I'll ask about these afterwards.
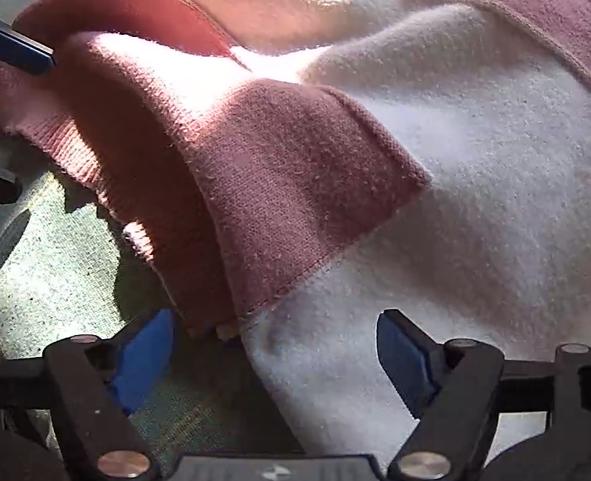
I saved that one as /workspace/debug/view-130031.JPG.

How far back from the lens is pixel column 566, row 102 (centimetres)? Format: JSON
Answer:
{"estimate_cm": 20.7}
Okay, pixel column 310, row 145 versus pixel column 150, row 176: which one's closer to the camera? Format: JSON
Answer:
{"estimate": "pixel column 310, row 145"}
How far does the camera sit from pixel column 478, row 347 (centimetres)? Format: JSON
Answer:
{"estimate_cm": 9.4}
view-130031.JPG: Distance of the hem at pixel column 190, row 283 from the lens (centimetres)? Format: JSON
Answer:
{"estimate_cm": 22.6}
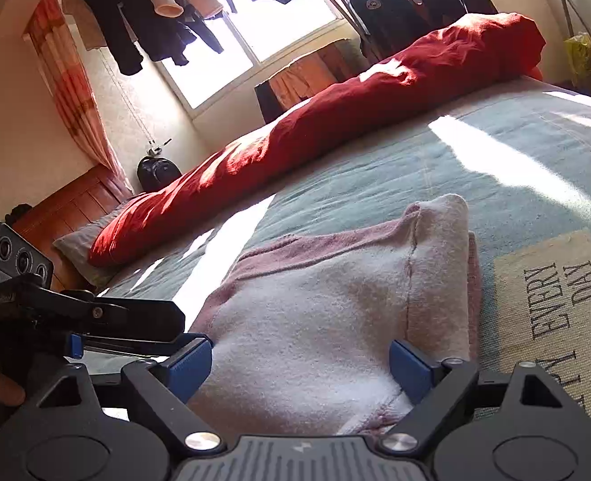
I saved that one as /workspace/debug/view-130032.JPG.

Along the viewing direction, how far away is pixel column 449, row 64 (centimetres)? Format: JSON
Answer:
{"estimate_cm": 61.9}
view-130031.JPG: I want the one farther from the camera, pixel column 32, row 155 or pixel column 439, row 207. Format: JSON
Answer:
{"estimate": "pixel column 32, row 155"}
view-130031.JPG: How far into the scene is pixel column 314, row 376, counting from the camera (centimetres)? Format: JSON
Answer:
{"estimate_cm": 20.0}
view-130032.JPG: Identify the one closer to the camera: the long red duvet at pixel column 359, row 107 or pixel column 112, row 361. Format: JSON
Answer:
{"estimate": "pixel column 112, row 361"}
